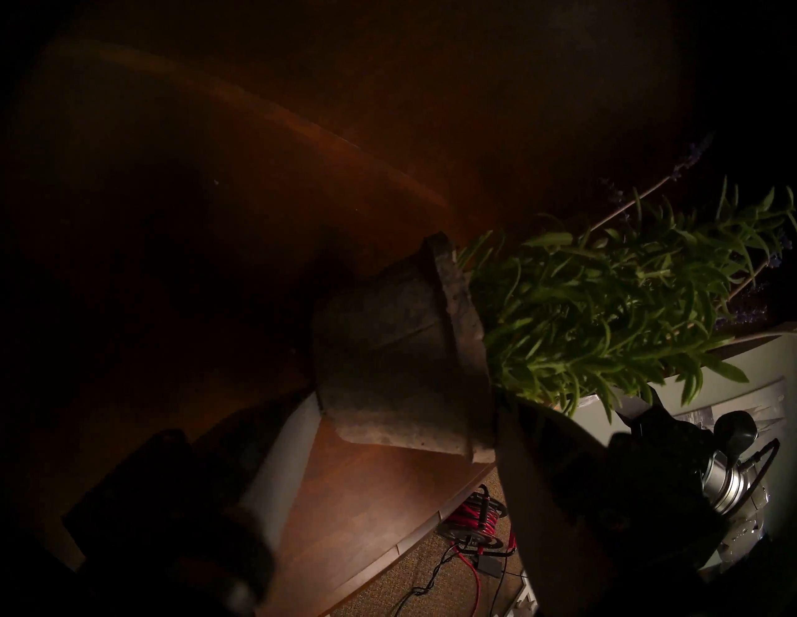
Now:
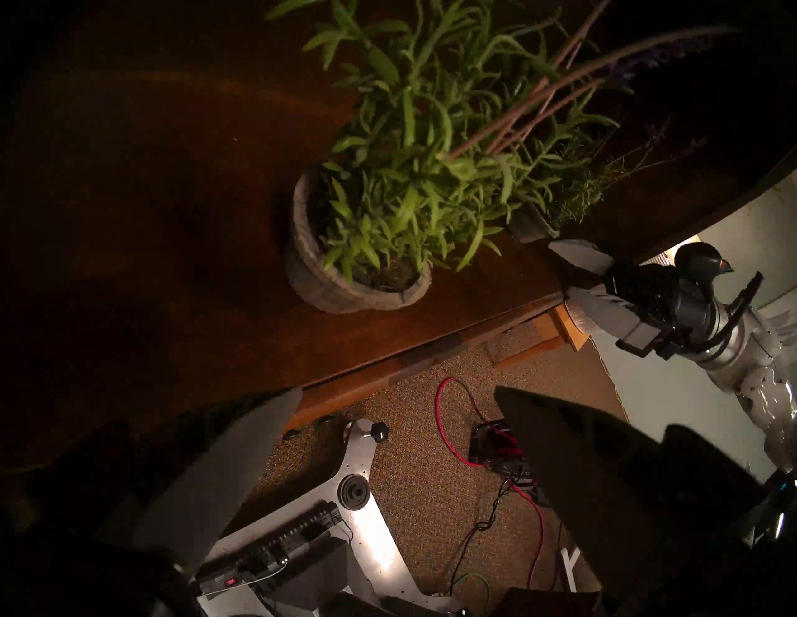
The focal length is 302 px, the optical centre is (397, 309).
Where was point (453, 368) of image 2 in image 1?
hidden
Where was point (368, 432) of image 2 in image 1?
hidden
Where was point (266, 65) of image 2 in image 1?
[290, 73]
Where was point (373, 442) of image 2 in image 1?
hidden
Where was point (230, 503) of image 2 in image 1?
on the gripper
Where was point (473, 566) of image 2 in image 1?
out of view
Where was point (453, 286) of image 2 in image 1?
hidden
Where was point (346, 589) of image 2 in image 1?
out of view
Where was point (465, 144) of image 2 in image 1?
moved
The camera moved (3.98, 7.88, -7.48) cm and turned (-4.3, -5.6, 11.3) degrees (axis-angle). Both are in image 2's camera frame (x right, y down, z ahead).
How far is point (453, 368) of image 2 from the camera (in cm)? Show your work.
Same point in image 1: hidden, so can't triangulate
Depth ~ 142.3 cm
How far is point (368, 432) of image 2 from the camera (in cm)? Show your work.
Same point in image 1: hidden, so can't triangulate
Depth ~ 89.3 cm
